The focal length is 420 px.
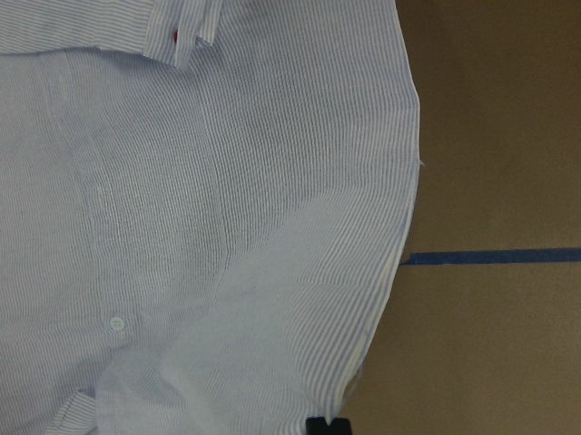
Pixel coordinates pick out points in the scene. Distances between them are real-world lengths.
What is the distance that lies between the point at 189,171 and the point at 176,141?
0.071 feet

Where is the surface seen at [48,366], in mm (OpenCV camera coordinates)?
(-169, 105, 292)

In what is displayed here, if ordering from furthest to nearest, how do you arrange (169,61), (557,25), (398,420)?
(398,420) → (169,61) → (557,25)

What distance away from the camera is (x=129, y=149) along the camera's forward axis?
11.23 inches

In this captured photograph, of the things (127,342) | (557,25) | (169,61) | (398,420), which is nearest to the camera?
(557,25)

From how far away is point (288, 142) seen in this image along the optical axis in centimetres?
25.7

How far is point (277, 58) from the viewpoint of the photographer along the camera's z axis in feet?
0.814

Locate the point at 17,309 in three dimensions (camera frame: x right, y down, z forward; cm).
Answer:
(-19.5, 6.7, 29.8)

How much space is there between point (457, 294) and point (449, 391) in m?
0.093

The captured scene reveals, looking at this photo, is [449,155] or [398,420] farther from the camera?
[398,420]

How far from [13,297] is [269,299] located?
0.208m

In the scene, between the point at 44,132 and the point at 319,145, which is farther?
the point at 44,132

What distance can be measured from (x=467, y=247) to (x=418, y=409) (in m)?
0.158

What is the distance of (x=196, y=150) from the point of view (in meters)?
0.277

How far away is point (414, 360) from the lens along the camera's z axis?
336 mm

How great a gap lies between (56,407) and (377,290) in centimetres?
25.2

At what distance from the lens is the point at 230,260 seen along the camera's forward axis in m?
0.272

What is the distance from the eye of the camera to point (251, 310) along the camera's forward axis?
0.216 metres

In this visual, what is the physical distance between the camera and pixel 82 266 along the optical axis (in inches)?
11.80

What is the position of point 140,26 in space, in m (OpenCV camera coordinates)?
(-0.089, -0.111, 0.246)

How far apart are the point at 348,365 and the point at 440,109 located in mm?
170

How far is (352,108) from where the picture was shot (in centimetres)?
24.2

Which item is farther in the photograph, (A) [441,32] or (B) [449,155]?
(B) [449,155]
